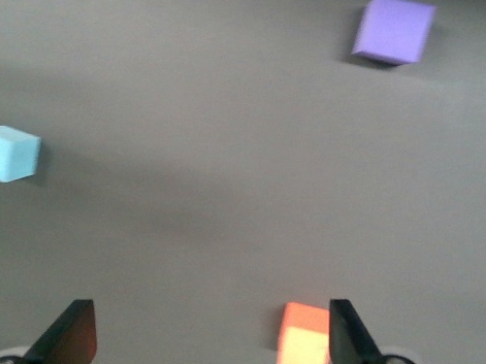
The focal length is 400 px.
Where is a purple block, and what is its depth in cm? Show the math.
Location: (394, 29)
Edge pixels: (360, 21), (427, 39)
Apparent size = √((427 − 360)² + (39 − 21)²) = 69 px
Actual size ≈ 7.6 cm
Distance from the camera = focal length × actual size / apparent size = 400 × 7.6 / 69 = 44.1 cm
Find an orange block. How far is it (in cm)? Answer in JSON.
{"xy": [303, 337], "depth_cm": 52.9}
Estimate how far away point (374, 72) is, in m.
0.505
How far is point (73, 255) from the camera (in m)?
0.621
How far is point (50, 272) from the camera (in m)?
0.633
